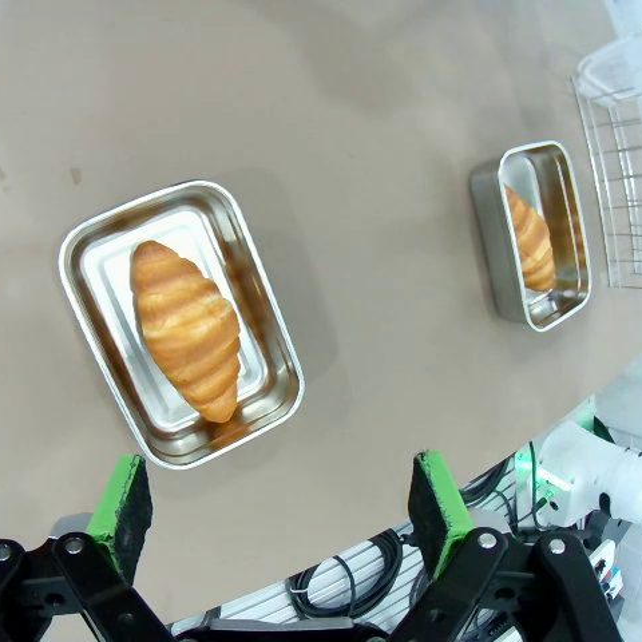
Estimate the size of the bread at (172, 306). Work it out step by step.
True span ~ 12.7 cm
Edges: (133, 254), (236, 391)
Apparent span = sqrt((236 - 133)**2 + (391 - 254)**2) = 171 px
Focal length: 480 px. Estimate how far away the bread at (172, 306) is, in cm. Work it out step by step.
Distance = focal length * true span / apparent span = 480 * 12.7 / 171 = 35.6 cm
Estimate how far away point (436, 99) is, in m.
0.423
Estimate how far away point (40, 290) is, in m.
0.333
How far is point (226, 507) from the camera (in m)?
0.407
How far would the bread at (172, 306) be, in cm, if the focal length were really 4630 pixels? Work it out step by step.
Distance = focal length * true span / apparent span = 4630 * 12.7 / 171 = 343.9 cm
